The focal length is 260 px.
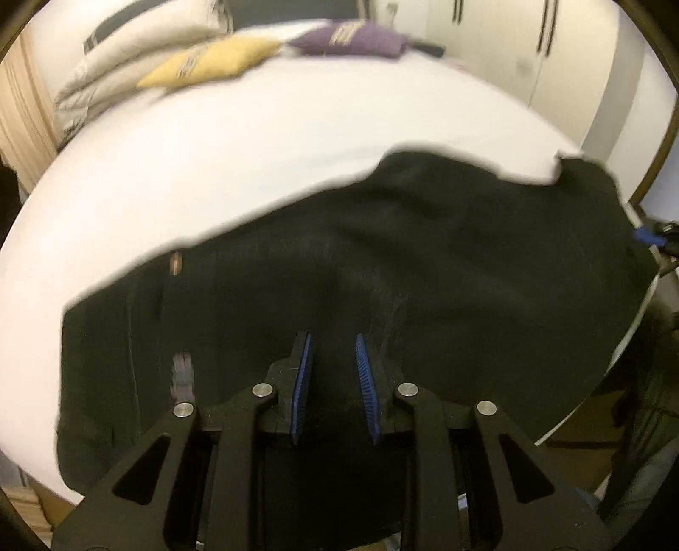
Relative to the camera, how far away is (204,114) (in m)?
0.44

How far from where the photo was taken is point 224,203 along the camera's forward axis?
26.2 centimetres

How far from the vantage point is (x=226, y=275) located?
0.504ft

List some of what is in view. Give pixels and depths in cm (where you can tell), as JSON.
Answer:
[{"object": "white bed", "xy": [211, 169], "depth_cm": 30.4}, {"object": "purple cushion", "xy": [352, 38]}, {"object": "yellow cushion", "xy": [211, 59]}]

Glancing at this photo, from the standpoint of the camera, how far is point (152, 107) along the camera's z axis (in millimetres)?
580

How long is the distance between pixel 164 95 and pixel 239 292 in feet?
3.44

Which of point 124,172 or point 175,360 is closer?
point 175,360

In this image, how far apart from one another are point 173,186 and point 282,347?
298 millimetres

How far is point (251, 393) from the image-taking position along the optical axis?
7.7cm

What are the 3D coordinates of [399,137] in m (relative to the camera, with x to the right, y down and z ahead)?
(0.097, -0.202, 0.333)

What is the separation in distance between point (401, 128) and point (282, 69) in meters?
0.57

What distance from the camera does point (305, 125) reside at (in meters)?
0.36

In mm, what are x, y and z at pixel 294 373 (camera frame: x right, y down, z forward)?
(-14, 34, 90)

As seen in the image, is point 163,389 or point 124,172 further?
point 124,172

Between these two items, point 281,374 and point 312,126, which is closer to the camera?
point 281,374

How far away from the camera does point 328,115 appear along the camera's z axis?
0.38 m

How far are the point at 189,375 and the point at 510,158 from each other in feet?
1.59

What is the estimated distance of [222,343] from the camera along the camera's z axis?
13.1 cm
